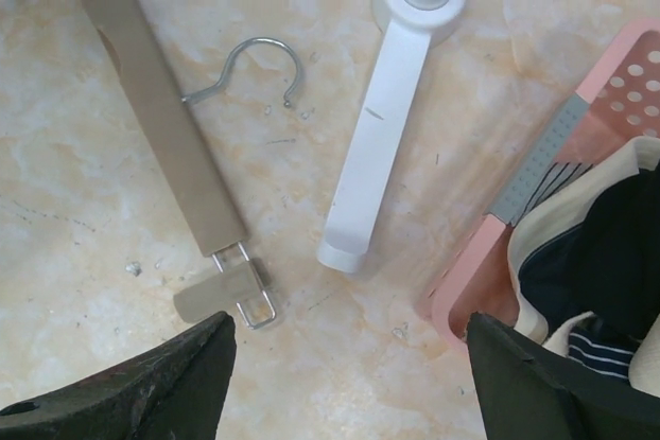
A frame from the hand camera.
Q1. If the photo were flipped vertically, which side would the metal hook at pixel (202, 94) be on, left or right?
A1. left

Q2. If the hand sits mid-frame, which side of it, left or right, has more room to spare because of the basket at pixel (652, 92)?
A2. left

